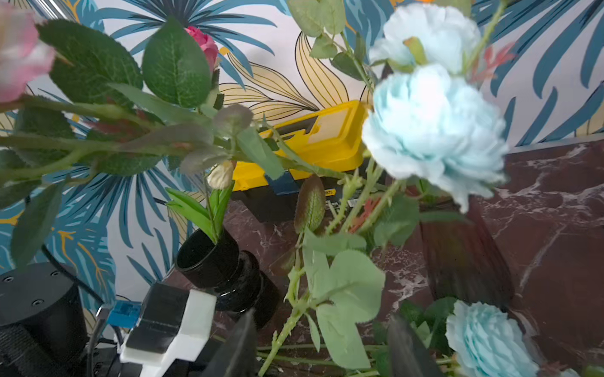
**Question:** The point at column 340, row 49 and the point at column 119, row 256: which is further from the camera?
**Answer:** point at column 119, row 256

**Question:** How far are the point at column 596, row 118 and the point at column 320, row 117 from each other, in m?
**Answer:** 0.505

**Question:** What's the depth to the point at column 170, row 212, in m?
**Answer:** 0.953

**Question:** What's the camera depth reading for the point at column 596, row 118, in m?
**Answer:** 0.470

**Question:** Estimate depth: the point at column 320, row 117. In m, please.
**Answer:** 0.624

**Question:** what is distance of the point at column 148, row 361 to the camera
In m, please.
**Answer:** 0.207

